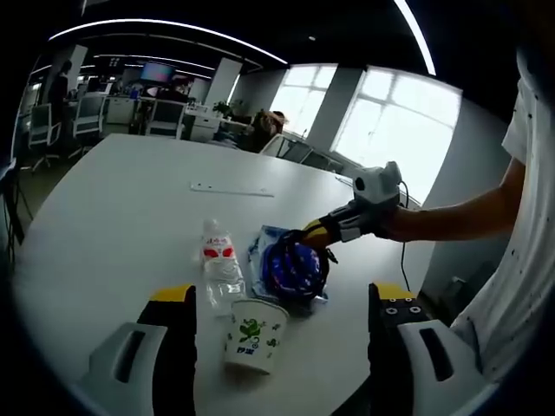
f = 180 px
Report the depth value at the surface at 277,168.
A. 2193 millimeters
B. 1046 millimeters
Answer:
B
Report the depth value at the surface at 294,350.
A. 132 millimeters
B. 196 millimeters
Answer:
B
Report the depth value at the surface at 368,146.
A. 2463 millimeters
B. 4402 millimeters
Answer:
A
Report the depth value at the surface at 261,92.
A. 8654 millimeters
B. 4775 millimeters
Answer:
B
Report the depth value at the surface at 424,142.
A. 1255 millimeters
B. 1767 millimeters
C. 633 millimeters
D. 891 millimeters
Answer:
B
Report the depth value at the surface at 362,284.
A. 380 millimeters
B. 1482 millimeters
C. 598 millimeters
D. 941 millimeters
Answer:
A
